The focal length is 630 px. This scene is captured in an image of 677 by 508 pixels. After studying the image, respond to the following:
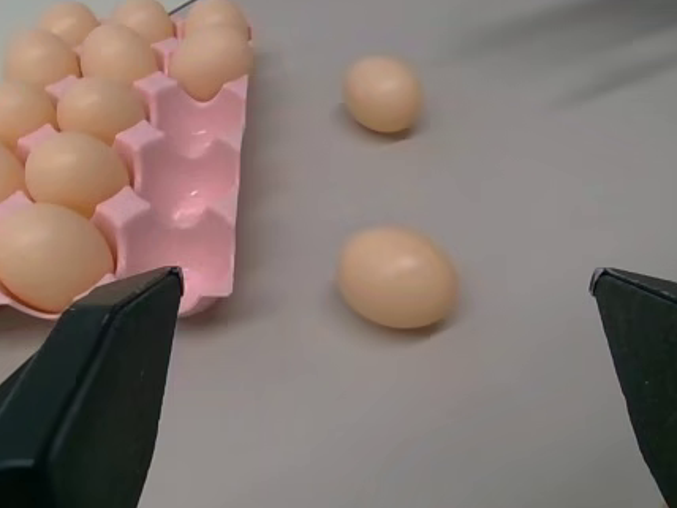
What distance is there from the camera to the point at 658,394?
0.279ft

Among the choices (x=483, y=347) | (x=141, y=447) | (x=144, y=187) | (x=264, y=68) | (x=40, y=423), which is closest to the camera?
(x=40, y=423)

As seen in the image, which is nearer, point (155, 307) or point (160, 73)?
point (155, 307)

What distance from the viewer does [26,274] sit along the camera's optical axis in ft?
0.732

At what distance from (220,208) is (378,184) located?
0.283 feet

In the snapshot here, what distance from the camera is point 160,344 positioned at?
0.091 m

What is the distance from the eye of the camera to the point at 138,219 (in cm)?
25.2

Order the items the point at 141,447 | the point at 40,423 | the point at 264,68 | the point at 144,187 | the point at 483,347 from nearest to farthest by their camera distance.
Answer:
the point at 40,423
the point at 141,447
the point at 483,347
the point at 144,187
the point at 264,68

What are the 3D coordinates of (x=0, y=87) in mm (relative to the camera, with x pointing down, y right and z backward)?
(-79, -161, -292)

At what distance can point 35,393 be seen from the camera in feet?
0.209

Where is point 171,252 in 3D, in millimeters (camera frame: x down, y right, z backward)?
(-1, -69, -258)

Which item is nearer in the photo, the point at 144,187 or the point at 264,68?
the point at 144,187

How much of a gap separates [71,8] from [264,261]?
0.705 feet

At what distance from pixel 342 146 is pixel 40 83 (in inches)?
6.26

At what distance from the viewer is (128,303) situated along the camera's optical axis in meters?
0.080

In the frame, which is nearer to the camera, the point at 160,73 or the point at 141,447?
the point at 141,447

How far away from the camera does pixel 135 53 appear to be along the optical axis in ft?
1.070

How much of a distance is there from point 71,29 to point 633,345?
13.87 inches

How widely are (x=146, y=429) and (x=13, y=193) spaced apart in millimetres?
213

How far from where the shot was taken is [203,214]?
0.830 ft

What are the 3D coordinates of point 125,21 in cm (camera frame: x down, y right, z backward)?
(-13.3, -12.2, -35.4)

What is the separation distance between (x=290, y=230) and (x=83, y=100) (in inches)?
4.48

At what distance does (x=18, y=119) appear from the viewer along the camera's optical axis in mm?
285
